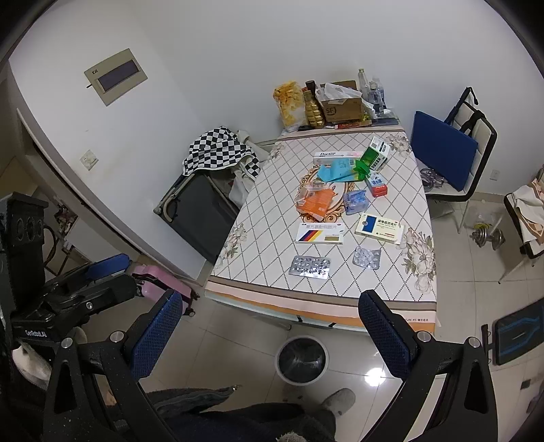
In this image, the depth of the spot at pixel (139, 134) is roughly 101.7 cm.
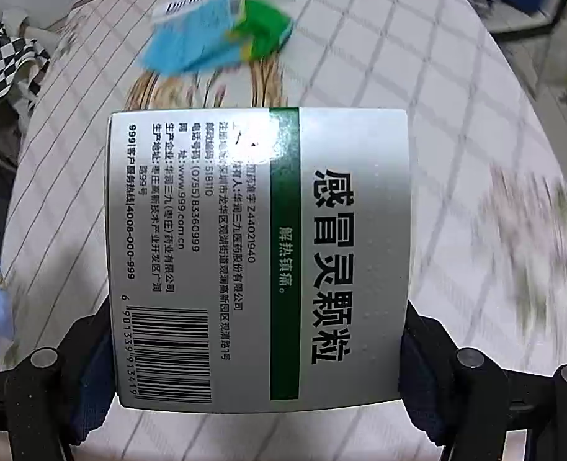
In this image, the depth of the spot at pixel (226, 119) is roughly 8.9 cm.
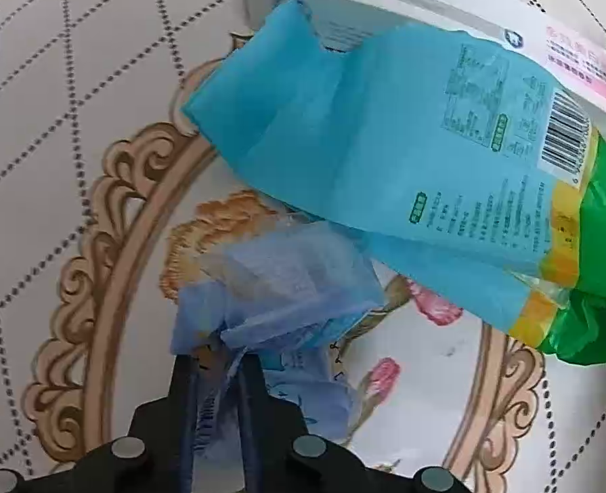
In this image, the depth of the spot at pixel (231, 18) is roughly 21.3 cm.
